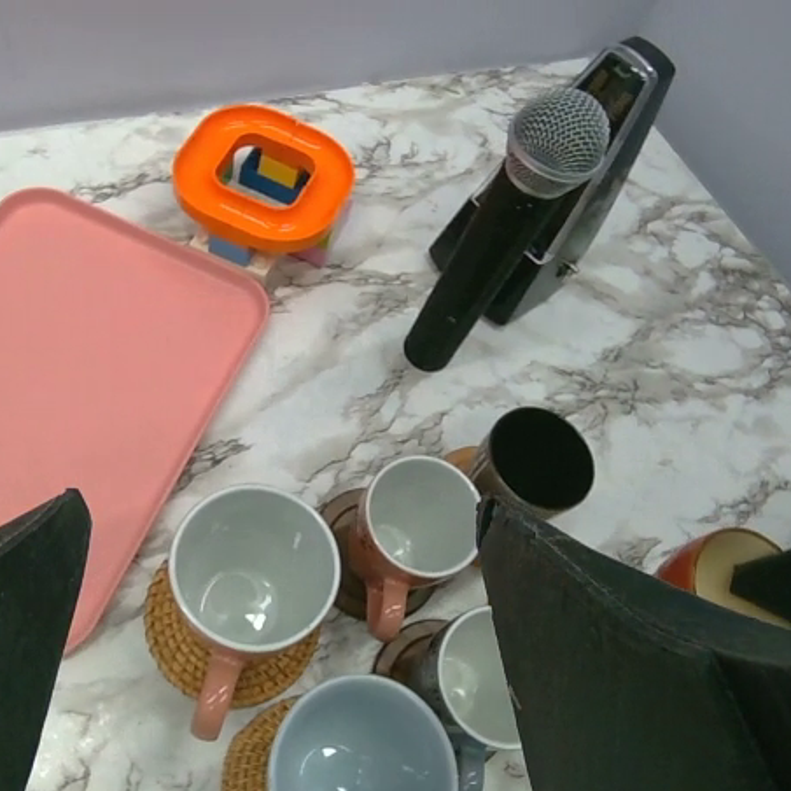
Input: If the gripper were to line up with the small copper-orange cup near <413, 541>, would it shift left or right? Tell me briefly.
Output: Right, as far as I can tell.
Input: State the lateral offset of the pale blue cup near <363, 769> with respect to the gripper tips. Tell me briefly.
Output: I'd say 3.4 cm right.
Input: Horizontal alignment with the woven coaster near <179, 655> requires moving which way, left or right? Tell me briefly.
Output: Should be left.
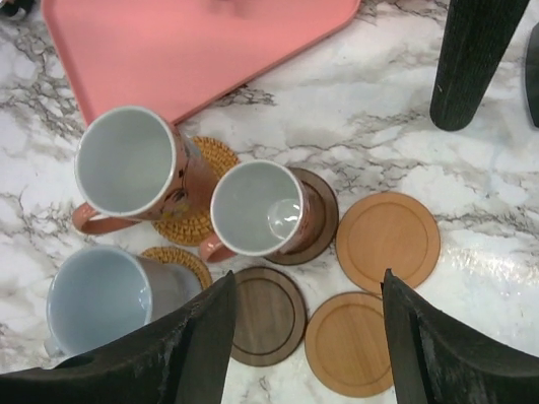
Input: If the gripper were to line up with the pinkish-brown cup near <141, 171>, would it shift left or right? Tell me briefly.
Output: Left, as far as I can tell.
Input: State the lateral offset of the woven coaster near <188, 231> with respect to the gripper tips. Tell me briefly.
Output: I'd say 12.5 cm left.
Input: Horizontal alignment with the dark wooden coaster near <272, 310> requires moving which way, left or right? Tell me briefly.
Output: Should be left.
